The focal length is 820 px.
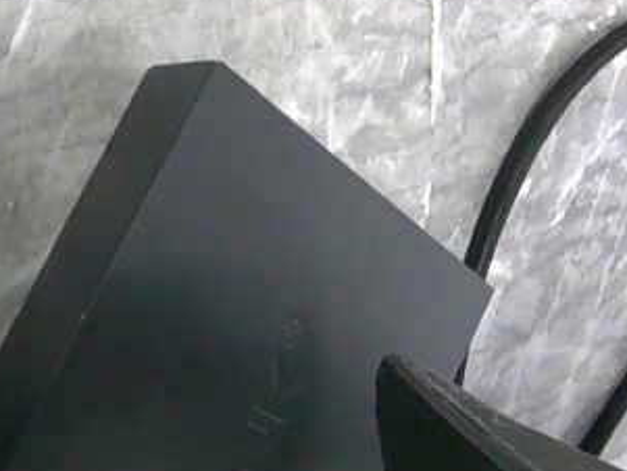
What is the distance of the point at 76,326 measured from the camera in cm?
13.5

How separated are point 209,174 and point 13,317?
4.9cm

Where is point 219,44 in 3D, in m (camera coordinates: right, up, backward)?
(-0.021, 0.041, -0.179)

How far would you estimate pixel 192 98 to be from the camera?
0.479ft

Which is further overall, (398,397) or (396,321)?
(396,321)

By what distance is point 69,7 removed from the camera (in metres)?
0.155

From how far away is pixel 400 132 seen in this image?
0.717ft

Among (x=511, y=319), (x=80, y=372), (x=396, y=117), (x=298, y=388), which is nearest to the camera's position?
(x=80, y=372)

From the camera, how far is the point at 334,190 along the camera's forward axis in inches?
6.69

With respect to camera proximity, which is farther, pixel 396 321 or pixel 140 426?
pixel 396 321

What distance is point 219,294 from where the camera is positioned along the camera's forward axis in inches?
6.03

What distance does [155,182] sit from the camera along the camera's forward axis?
0.463 ft

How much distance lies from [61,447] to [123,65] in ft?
0.253

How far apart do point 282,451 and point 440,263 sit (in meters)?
0.058

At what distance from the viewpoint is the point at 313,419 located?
0.175 m

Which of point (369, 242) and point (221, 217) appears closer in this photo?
point (221, 217)

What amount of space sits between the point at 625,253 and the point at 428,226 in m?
0.100

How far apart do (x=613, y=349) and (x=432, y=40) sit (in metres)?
0.140

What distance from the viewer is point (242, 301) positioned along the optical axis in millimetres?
157

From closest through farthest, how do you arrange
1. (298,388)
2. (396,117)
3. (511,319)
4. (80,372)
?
(80,372), (298,388), (396,117), (511,319)

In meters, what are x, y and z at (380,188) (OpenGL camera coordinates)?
(0.016, 0.012, -0.216)

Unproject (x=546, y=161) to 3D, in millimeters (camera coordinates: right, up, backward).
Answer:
(69, 22, -261)

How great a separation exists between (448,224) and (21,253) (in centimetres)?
12.5
